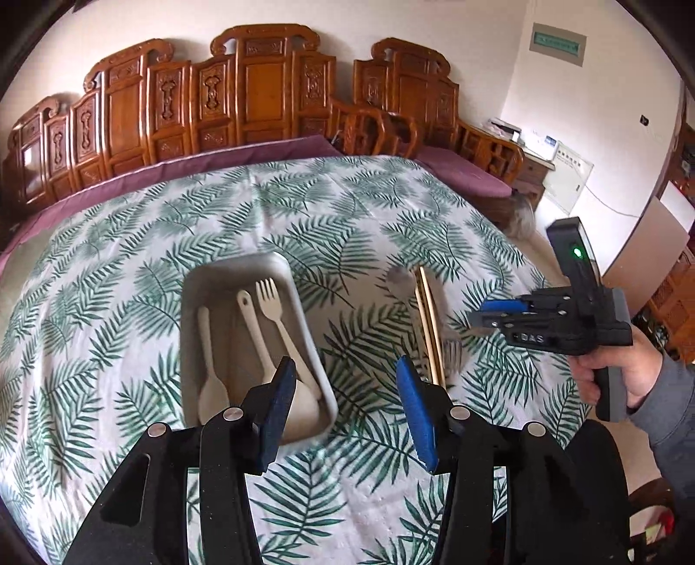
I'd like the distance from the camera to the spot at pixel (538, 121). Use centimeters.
118.0 cm.
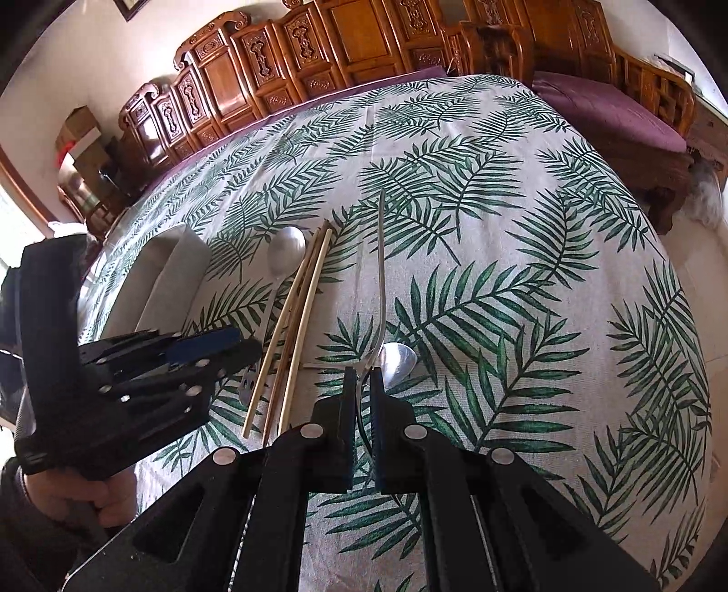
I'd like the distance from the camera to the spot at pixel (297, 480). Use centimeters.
6.0 cm.
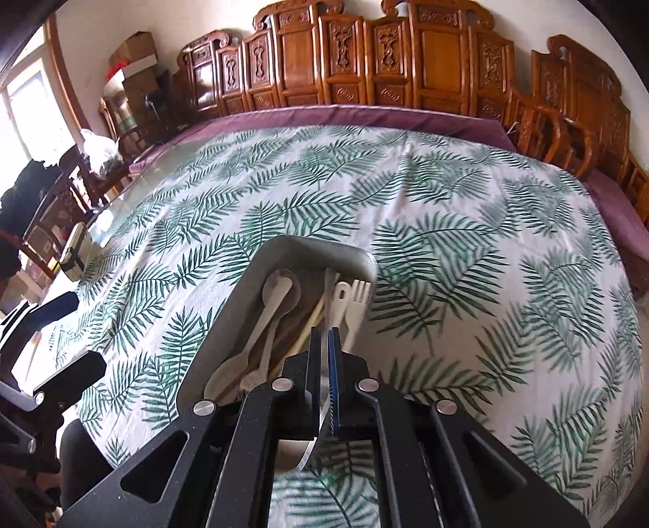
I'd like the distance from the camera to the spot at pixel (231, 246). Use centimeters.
34.3 cm.
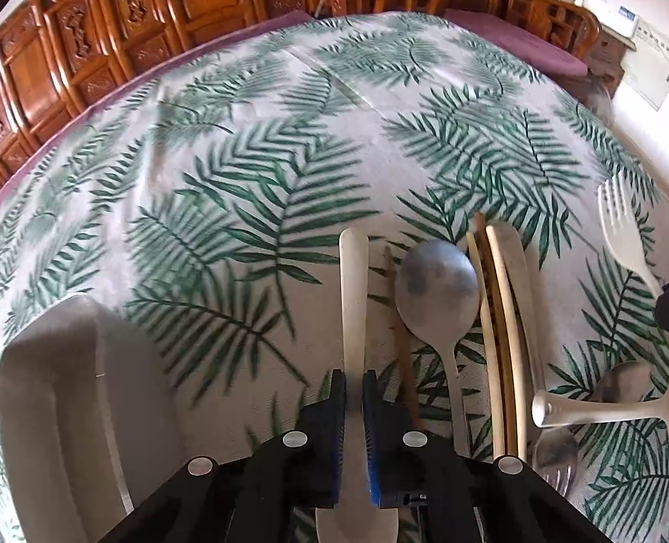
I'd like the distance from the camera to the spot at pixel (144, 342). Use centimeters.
13.5 cm.
